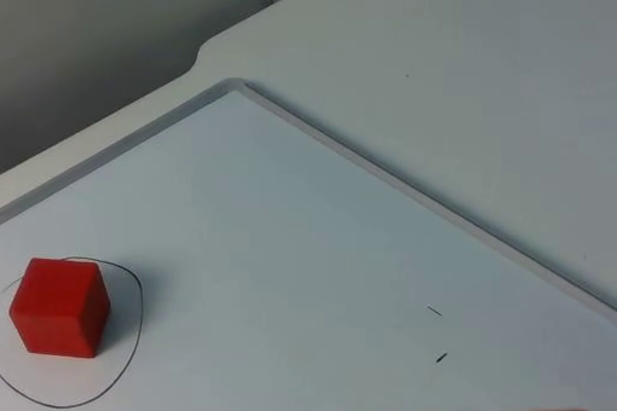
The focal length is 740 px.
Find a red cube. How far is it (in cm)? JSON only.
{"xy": [58, 311], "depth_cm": 49.0}
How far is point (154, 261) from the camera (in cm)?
58.6
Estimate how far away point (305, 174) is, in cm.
64.1
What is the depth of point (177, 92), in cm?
73.7
